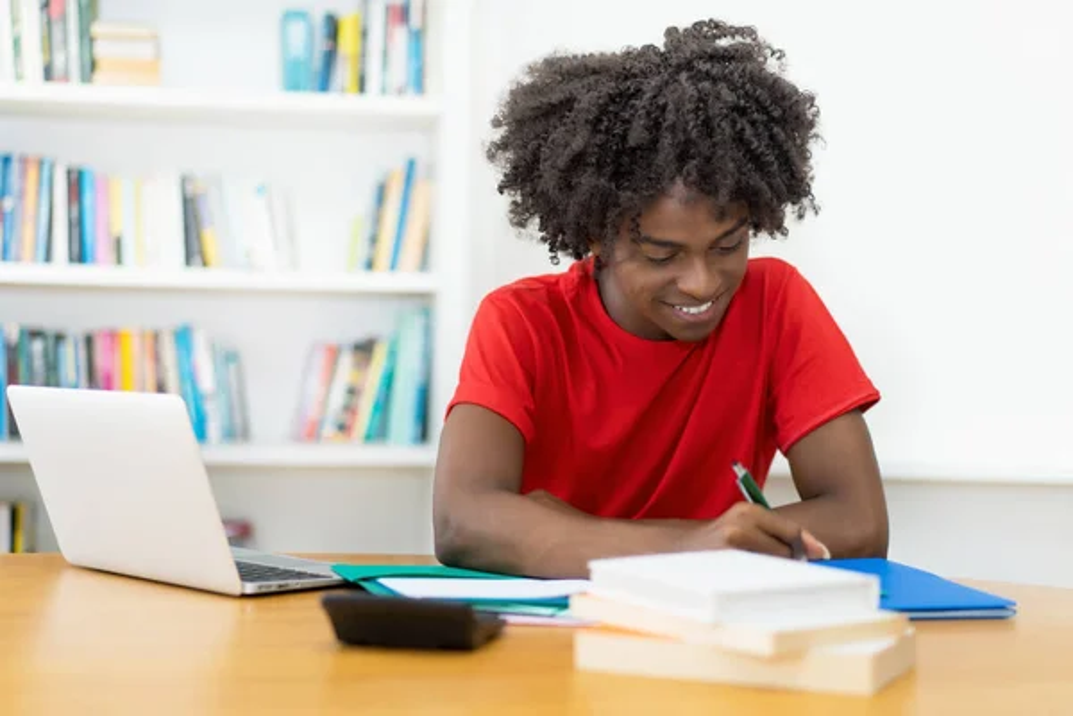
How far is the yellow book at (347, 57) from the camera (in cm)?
281.8
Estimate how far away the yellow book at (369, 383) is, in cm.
286.1
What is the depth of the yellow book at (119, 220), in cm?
279.5
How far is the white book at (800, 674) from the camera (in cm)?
94.7
